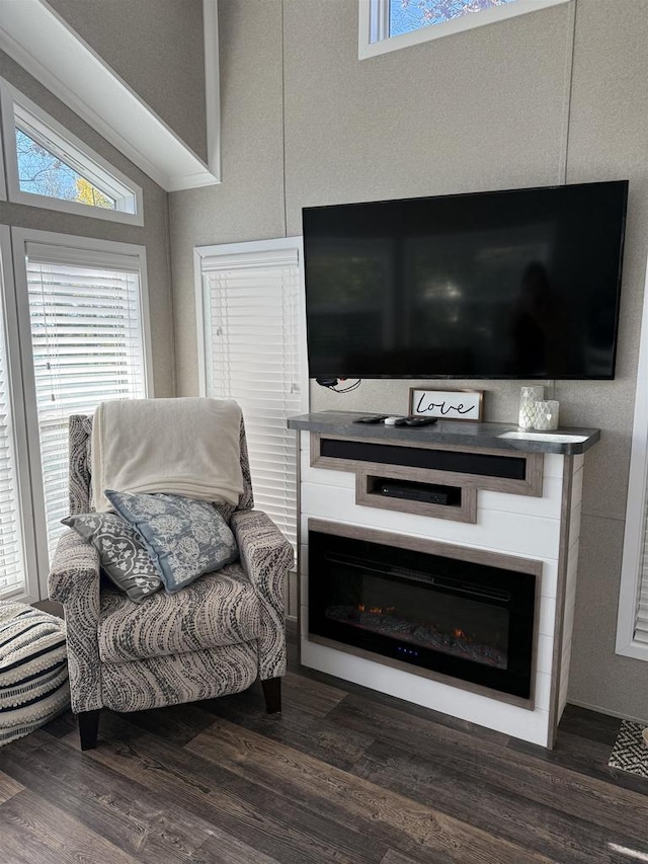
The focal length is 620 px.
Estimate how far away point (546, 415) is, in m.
2.266
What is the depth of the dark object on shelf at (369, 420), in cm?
255.9
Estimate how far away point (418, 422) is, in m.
2.434
